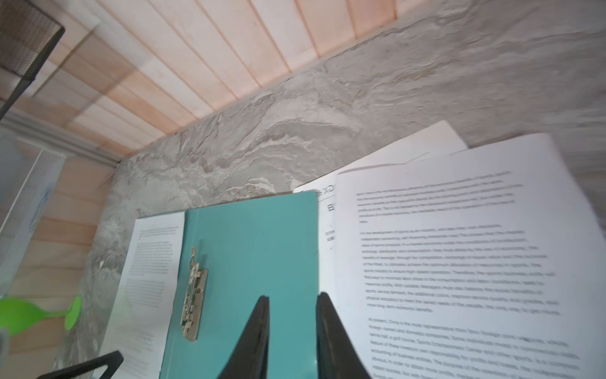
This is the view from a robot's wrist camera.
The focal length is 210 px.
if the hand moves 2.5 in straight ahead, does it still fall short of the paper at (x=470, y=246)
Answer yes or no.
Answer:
Yes
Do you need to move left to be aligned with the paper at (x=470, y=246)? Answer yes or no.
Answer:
No
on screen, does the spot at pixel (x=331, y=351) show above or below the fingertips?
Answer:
Below
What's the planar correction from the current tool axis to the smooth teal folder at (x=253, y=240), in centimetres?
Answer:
5 cm left, 13 cm down
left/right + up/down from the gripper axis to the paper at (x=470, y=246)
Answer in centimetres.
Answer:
18 cm right, 5 cm down
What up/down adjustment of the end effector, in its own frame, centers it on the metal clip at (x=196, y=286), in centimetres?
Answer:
21 cm down
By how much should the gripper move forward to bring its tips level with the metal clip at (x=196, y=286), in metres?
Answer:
0.18 m
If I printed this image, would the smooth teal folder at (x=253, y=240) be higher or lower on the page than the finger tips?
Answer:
Higher
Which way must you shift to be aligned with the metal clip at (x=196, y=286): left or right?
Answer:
Left
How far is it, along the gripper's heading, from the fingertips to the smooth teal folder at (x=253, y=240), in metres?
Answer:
0.20 m
